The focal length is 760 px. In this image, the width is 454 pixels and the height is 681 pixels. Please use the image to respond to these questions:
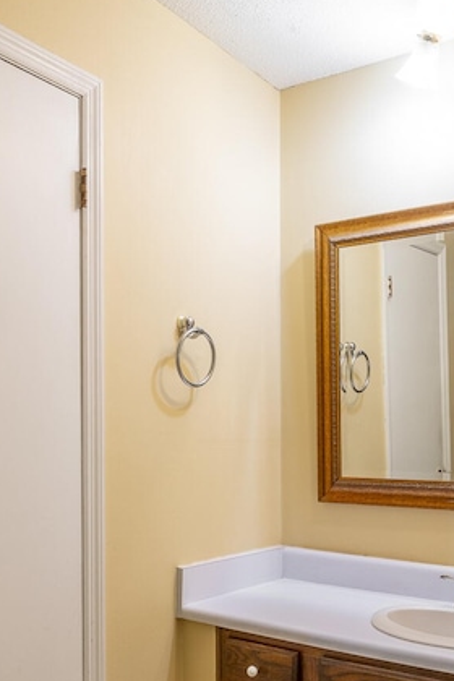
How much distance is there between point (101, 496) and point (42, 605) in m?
0.31

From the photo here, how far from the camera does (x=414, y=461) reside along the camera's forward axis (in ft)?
7.72

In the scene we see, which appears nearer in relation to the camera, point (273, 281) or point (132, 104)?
point (132, 104)

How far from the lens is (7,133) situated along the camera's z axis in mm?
1834

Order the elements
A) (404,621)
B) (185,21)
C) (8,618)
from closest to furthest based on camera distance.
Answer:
(8,618), (404,621), (185,21)

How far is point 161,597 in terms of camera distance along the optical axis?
6.96 ft

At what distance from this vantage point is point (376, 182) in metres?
2.54

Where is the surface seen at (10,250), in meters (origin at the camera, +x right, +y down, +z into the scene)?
(-0.49, -0.19, 1.81)

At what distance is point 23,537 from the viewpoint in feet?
5.76

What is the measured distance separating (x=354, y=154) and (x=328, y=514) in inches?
47.1

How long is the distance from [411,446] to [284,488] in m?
0.51

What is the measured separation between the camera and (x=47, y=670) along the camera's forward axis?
69.8 inches

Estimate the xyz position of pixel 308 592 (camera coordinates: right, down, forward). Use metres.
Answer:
(0.26, 0.81, 2.35)

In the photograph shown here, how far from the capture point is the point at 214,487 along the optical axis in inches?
92.5

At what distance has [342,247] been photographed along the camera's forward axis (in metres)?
2.59

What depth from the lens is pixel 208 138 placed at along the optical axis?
8.14 ft

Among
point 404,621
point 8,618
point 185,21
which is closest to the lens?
point 8,618

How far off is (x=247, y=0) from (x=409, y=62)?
0.49 metres

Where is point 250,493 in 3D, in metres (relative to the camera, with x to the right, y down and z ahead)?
(0.08, 0.52, 2.50)

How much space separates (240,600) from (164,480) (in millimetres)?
448

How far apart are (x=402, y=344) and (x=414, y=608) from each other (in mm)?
830

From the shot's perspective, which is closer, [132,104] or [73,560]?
[73,560]

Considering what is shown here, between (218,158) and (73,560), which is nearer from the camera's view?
(73,560)
